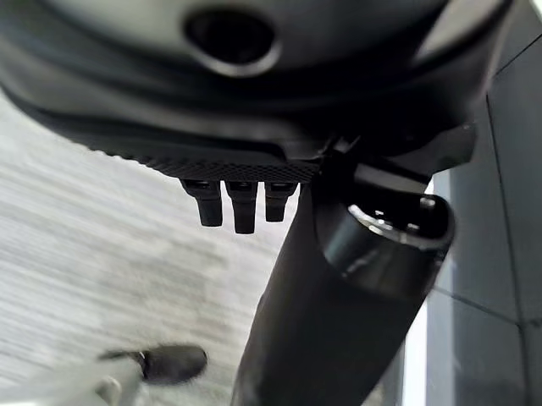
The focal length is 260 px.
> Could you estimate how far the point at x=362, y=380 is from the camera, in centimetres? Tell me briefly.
The camera sees the point at x=362, y=380 at a depth of 7.6cm.
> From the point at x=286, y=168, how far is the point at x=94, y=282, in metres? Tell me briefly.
Between the point at x=286, y=168 and the point at x=94, y=282, the distance is 0.583m.
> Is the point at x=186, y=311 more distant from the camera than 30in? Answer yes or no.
no
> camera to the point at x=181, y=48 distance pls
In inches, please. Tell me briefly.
Seen from the camera, the point at x=181, y=48 lies at a depth of 1.9in.
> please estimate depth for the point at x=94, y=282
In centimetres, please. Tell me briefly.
The camera sees the point at x=94, y=282 at a depth of 50.4cm.
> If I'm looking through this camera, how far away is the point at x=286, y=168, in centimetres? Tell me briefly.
From the lens, the point at x=286, y=168 is about 8.3cm away.
